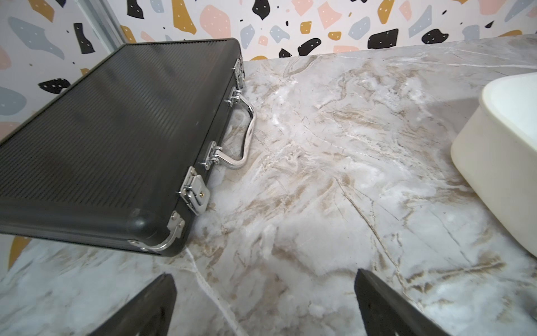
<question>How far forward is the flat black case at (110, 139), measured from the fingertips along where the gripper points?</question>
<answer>About 11.3 cm.</answer>
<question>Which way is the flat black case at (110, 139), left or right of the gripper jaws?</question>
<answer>Left.</answer>
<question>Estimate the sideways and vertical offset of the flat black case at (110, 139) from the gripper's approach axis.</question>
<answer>14.8 cm to the left, then 3.5 cm up.</answer>
